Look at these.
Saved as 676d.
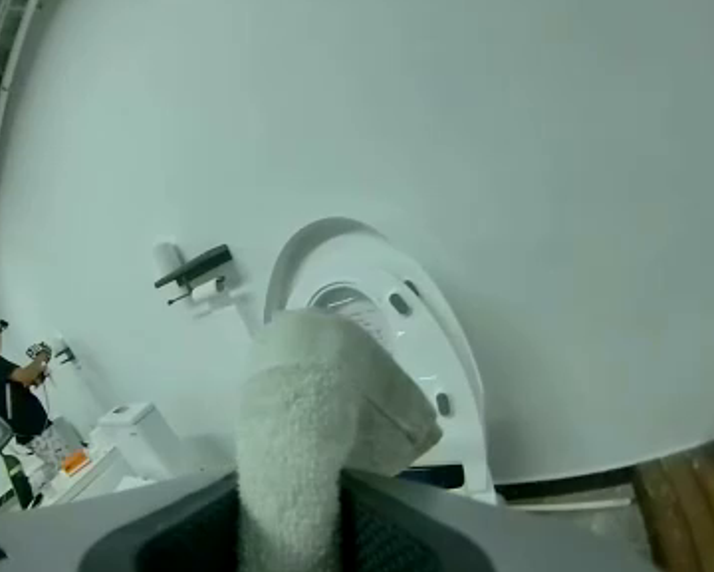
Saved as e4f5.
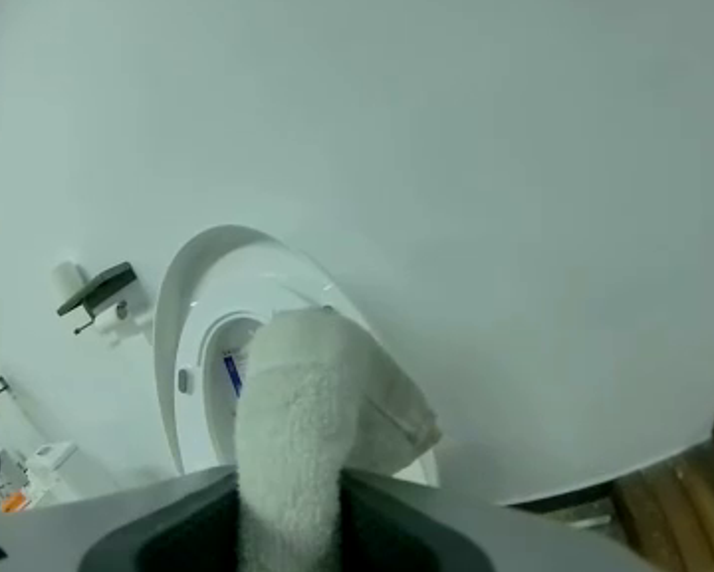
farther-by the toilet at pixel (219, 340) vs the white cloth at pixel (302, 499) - 336 mm
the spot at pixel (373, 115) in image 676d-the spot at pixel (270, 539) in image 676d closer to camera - The spot at pixel (270, 539) in image 676d
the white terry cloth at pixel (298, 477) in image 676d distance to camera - 76 mm
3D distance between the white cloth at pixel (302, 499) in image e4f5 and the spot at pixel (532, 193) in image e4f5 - 525 mm
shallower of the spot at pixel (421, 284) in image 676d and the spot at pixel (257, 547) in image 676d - The spot at pixel (257, 547) in image 676d
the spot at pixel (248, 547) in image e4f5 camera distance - 68 mm
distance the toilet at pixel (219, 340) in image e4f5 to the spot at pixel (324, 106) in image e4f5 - 403 mm
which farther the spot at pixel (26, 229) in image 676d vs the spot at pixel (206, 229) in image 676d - The spot at pixel (26, 229) in image 676d
